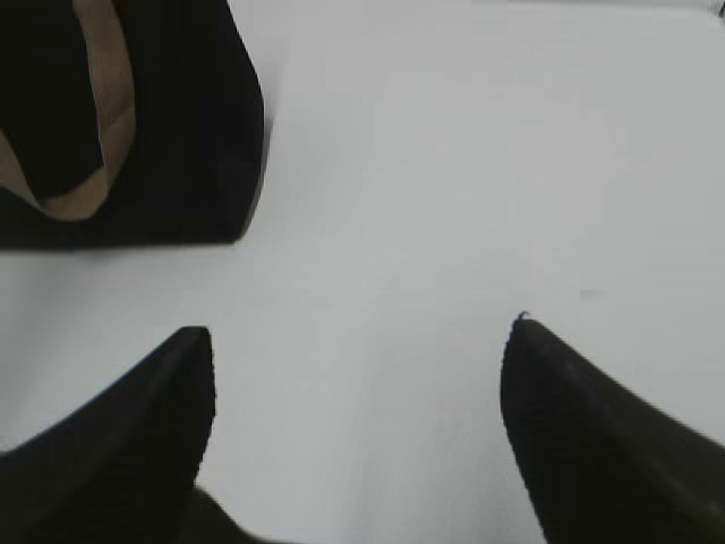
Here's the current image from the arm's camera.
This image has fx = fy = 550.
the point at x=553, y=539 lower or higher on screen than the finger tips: lower
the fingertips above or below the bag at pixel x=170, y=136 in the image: below
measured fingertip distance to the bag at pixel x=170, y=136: 11.5 inches
